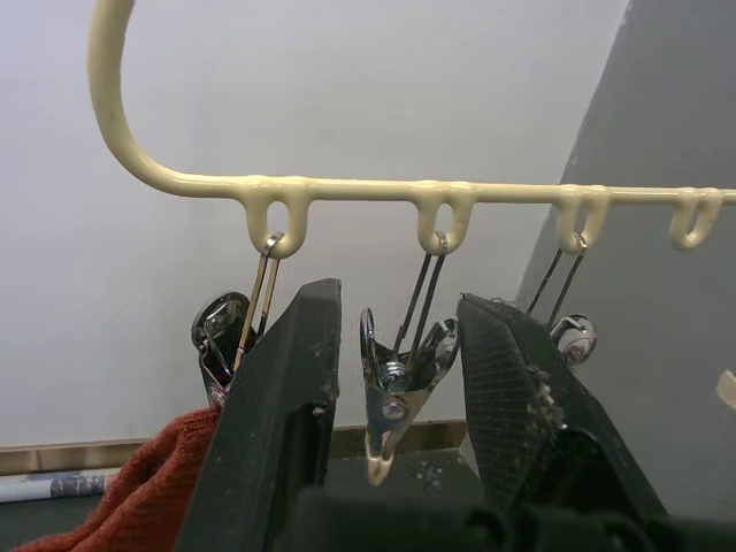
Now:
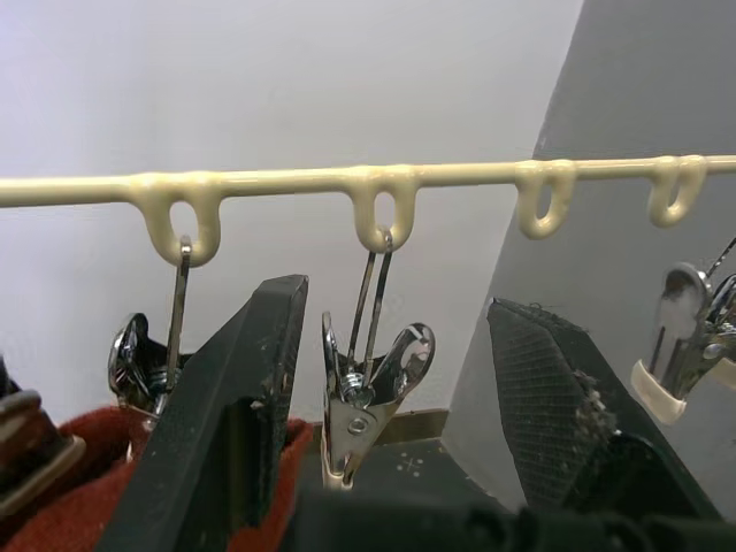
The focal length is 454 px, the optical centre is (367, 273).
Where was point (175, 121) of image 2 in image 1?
[241, 129]
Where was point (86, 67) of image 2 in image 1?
[166, 77]
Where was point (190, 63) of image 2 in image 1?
[259, 76]
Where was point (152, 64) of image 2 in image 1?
[225, 76]
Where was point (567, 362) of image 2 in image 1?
on the gripper
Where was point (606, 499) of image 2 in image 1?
on the gripper
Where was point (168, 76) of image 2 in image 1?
[238, 87]
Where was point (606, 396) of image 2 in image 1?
on the gripper
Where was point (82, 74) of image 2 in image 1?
[161, 83]
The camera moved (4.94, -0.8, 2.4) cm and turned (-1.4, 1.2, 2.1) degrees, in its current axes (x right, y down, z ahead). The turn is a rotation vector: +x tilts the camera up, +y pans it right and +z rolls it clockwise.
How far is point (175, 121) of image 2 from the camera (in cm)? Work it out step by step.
In image 1: (241, 129)
Lens distortion: small
Corrected for the turn = (241, 129) rotated by (1.4, -1.2, -2.1) degrees = (224, 121)
Disparity in x = 224 − 175 = 49 px
Pixels from centre = 224 − 367 = -143 px
Depth = (focal length × move right − pixels from centre × move ahead) / disparity = (454 × 4.94 − (-143) × 2.4) / 49 = (2242.76 − (-343.2)) / 49 = 2585.96 / 49 = 52.8 cm
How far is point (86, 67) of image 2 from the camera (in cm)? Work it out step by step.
In image 1: (166, 77)
Lens distortion: small
Corrected for the turn = (166, 77) rotated by (1.4, -1.2, -2.1) degrees = (145, 70)
Disparity in x = 145 − 86 = 59 px
Pixels from centre = 145 − 367 = -222 px
Depth = (focal length × move right − pixels from centre × move ahead) / disparity = (454 × 4.94 − (-222) × 2.4) / 59 = (2242.76 − (-532.8)) / 59 = 2775.56 / 59 = 47.0 cm
